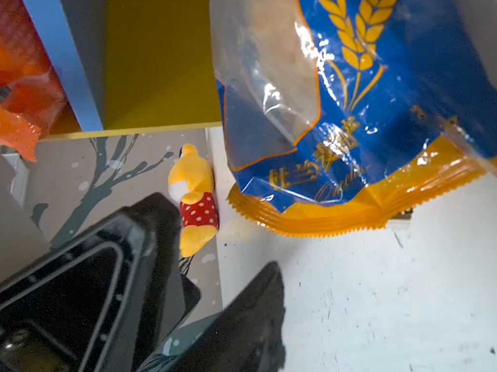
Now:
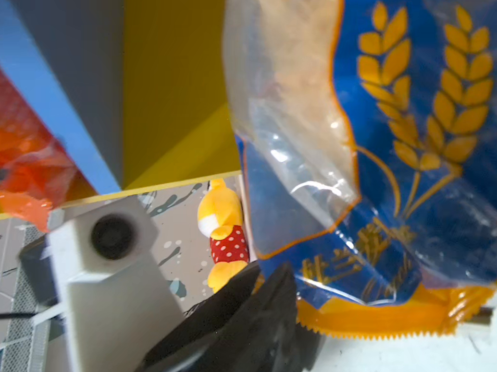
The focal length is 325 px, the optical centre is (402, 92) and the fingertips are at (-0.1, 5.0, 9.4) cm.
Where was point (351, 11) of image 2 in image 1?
out of view
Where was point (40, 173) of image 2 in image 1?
[35, 99]
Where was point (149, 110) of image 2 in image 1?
[131, 61]
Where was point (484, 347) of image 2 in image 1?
[405, 241]
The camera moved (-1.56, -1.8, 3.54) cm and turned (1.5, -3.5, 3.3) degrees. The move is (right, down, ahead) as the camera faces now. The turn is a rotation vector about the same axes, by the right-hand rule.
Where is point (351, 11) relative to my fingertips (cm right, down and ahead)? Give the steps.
Same point in image 1: out of view, so can't triangulate
Depth by eye ≈ 8.0 cm
Right of the camera = (x − centre x) × depth ÷ focal length = (351 − 402) × 8.0 ÷ 325 = -1.3 cm
Down from the camera = (y − centre y) × depth ÷ focal length = (11 − 92) × 8.0 ÷ 325 = -2.0 cm
From the fingertips = (right, down, depth) − fingertips = (-1.3, -2.0, 8.0) − (-0.1, 5.0, 9.4) = (-1.2, -7.0, -1.4) cm
Between the fingers? no
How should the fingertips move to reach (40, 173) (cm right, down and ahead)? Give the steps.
Same point in image 1: (35, 99)
Lens distortion: small, but non-square pixels can throw off triangulation
Depth by eye ≈ 18.3 cm
Right of the camera ≈ -20.5 cm
Down from the camera ≈ 4.3 cm
From the fingertips = (right, down, depth) − fingertips = (-20.5, 4.3, 18.3) − (-0.1, 5.0, 9.4) = (-20.4, -0.7, 8.9) cm
Between the fingers? no
